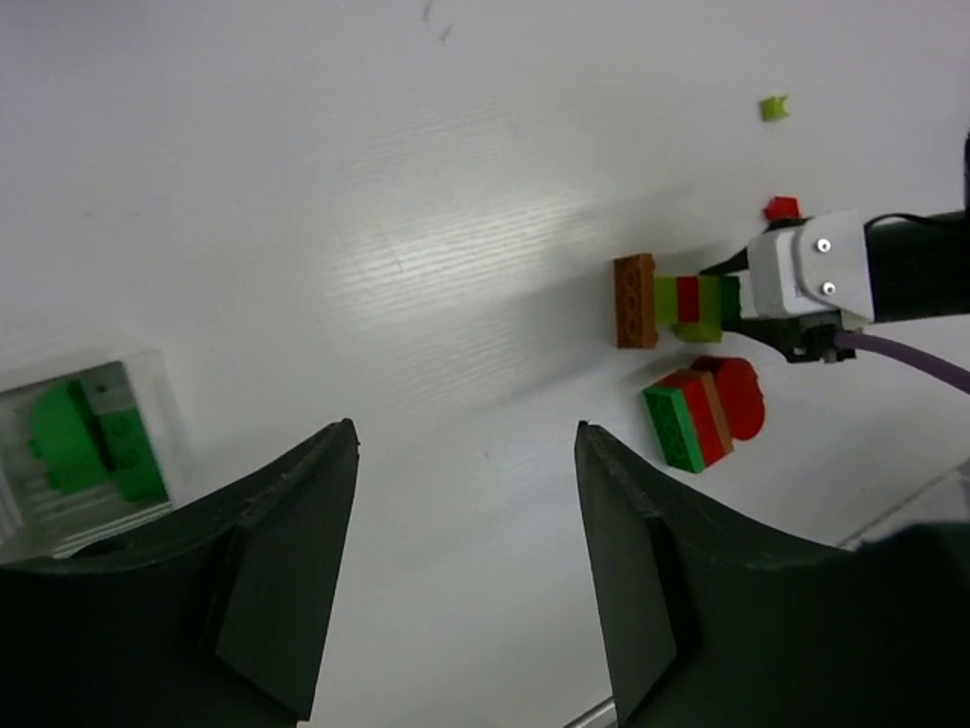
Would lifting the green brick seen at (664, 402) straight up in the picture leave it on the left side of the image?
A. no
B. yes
A.
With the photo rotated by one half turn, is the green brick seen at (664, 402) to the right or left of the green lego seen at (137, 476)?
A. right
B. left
B.
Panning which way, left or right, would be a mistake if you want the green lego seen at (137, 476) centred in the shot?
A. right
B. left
A.
